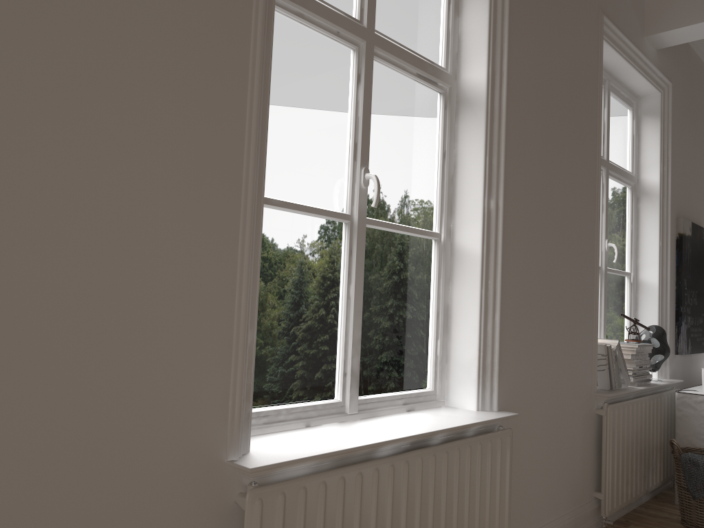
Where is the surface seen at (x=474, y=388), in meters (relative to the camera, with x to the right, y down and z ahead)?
(0.46, 0.46, 2.28)

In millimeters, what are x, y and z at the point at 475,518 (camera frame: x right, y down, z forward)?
(414, 853, 2047)

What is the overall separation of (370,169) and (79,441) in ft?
4.27

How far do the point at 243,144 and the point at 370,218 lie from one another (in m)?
0.72

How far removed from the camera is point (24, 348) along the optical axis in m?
1.09

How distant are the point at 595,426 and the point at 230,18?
8.45ft

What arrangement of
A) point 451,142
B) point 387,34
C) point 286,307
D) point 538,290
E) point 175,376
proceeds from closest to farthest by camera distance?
point 175,376 < point 286,307 < point 387,34 < point 451,142 < point 538,290

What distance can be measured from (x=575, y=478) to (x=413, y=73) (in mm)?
1972

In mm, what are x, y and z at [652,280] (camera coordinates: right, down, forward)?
(1935, 104, 3922)

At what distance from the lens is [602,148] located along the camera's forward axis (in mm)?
3641

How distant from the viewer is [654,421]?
3441mm

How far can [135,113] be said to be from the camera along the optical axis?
1.25m

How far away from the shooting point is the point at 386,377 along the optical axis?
2.16m

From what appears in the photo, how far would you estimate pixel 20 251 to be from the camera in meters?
1.09

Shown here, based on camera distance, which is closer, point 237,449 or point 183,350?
point 183,350

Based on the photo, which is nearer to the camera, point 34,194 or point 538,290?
point 34,194

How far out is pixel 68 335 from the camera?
1.15 metres

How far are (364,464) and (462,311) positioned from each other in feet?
2.89

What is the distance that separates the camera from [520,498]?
2.44 m

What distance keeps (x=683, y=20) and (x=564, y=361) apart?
2195mm

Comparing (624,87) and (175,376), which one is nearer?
(175,376)

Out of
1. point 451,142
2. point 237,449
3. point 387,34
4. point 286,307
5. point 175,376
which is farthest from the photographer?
point 451,142

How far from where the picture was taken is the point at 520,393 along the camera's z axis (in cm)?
245
